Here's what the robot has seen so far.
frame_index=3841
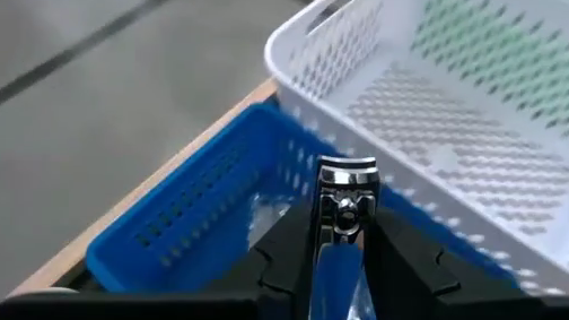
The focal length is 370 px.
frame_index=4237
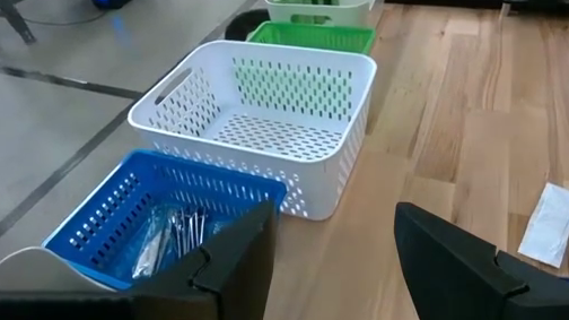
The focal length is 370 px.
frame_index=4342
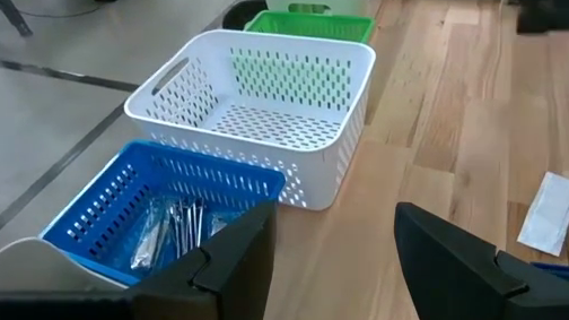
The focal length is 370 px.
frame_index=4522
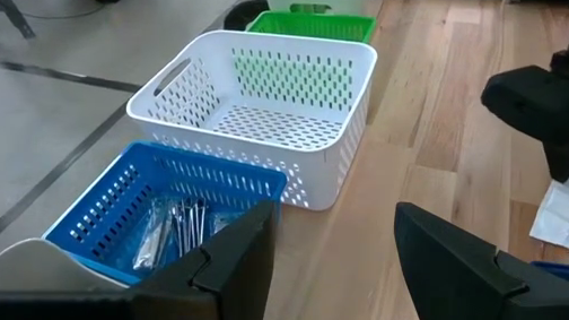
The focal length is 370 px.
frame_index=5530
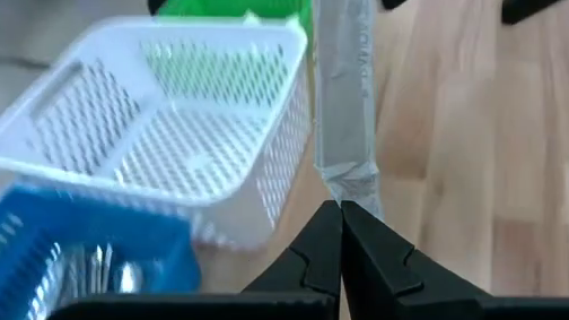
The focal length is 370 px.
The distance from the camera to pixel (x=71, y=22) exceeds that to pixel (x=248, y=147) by 224 centimetres.
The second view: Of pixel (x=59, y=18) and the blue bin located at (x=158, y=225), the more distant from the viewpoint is pixel (x=59, y=18).
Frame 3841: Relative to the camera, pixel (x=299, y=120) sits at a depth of 18 centimetres.
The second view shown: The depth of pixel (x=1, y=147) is 197 centimetres.
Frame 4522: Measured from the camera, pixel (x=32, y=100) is 223 centimetres away.
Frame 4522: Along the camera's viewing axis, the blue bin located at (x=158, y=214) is 34 centimetres out.
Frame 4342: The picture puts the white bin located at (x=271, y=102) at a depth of 42 centimetres.
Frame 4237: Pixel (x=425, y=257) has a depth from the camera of 8 centimetres.
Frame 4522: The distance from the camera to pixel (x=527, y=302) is 5 centimetres.
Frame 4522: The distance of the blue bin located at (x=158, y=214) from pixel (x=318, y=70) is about 21 centimetres.
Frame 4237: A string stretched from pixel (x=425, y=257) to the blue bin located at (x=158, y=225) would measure 29 centimetres.
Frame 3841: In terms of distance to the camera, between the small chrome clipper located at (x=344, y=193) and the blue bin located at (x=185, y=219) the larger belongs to the blue bin.
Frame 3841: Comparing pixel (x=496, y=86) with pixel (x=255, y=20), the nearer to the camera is pixel (x=496, y=86).
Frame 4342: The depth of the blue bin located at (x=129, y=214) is 33 centimetres.
